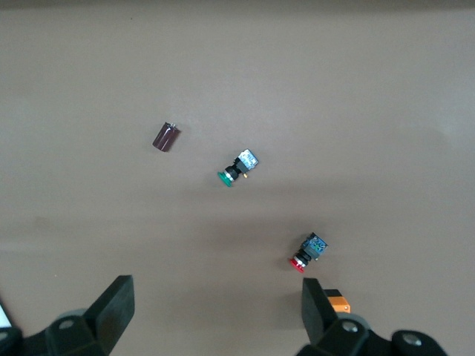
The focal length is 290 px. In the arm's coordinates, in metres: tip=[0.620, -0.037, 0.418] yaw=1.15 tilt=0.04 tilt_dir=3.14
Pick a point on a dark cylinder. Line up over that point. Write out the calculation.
Dark cylinder: pixel (168, 133)
Going straight down, the gripper lands at: (235, 191)
Error right in the image ≈ -0.123 m
Error up in the image ≈ 0.117 m
Image right, in the arm's axes = (cos(yaw), sin(yaw)) = (cos(1.15), sin(1.15)) = (0.408, 0.913)
Image up, in the arm's axes = (-sin(yaw), cos(yaw)) = (-0.913, 0.408)
Move = error right · image right + error up · image up = -0.123 · (0.408, 0.913) + 0.117 · (-0.913, 0.408) = (-0.157, -0.065) m
Target = tip + move = (0.620, -0.037) + (-0.157, -0.065) = (0.463, -0.102) m
Distance to move = √((-0.157)² + (-0.065)²) = 0.170 m
Lined up before the move (within 0.02 m)? 0.170 ≥ 0.02, so no
